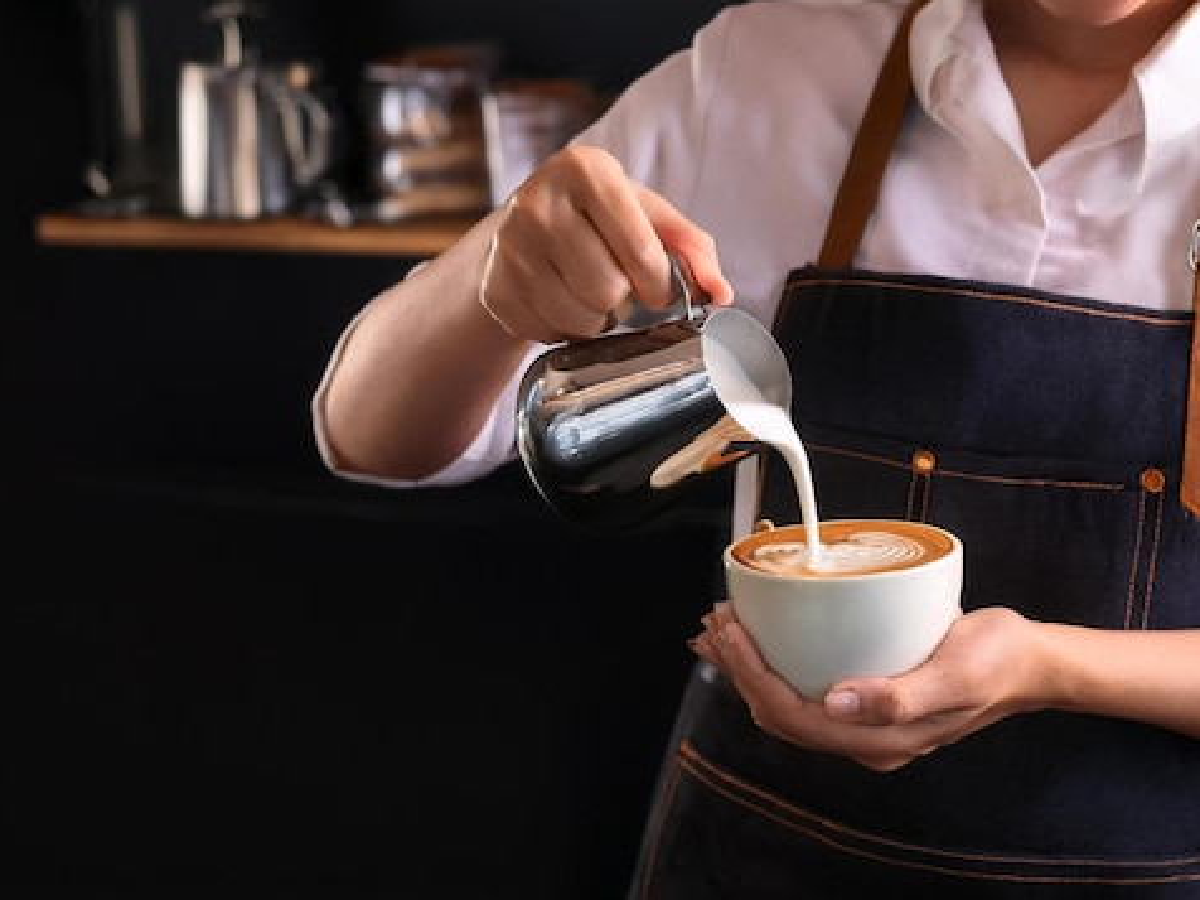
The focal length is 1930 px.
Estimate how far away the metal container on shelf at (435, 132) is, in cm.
291.0
